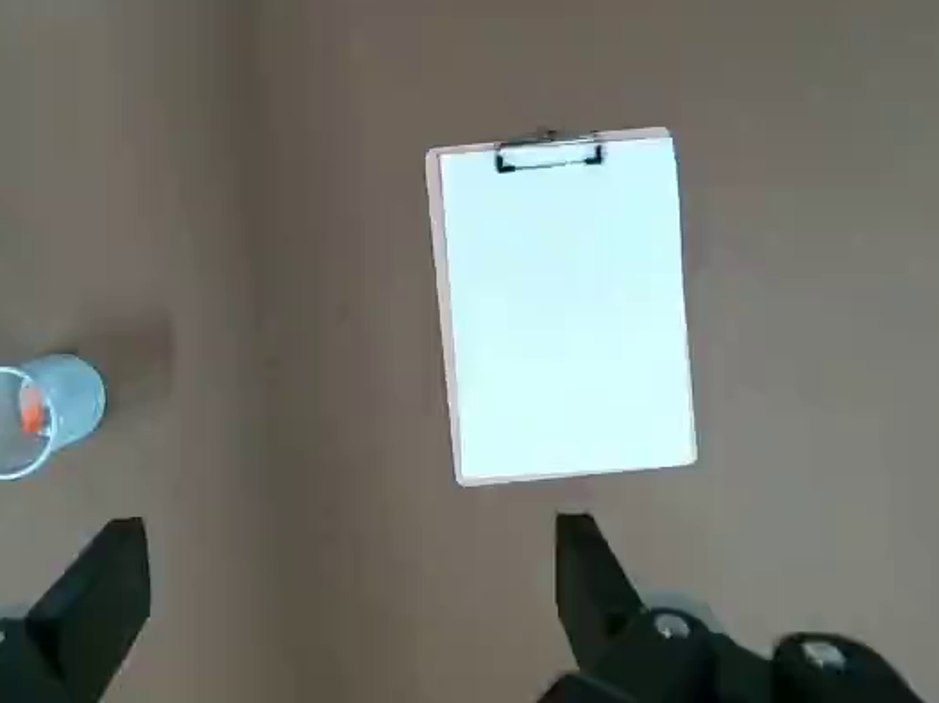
width across the clipboard (inches) = 9
distance from camera to the clipboard (inches) = 25
